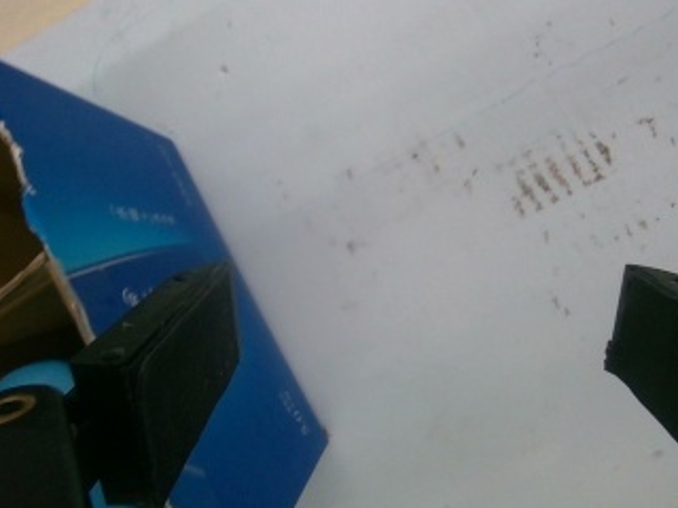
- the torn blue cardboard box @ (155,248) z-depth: 24.6 cm.
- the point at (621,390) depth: 29.5 cm.
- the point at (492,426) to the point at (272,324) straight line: 17.0 cm.
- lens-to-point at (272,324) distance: 33.4 cm.
